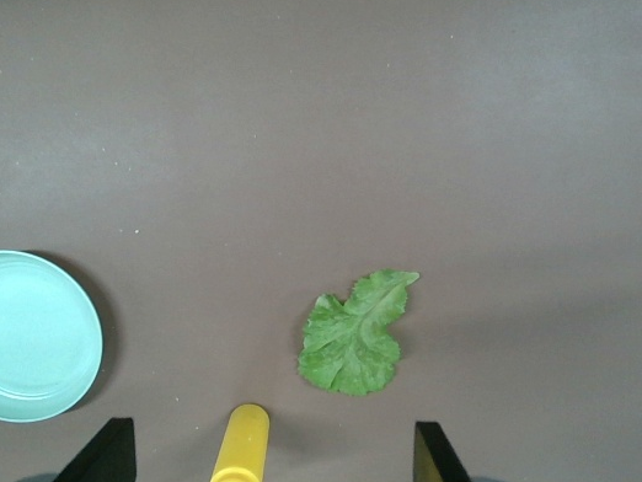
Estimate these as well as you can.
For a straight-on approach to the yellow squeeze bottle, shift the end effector fifty-two millimetres left and one hundred sixty-five millimetres down.
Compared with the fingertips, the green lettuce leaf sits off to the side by fifty-nine millimetres right.
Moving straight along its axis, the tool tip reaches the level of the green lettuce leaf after three hundred seventy millimetres.
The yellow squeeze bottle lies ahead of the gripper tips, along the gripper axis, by two hundred forty-three millimetres.
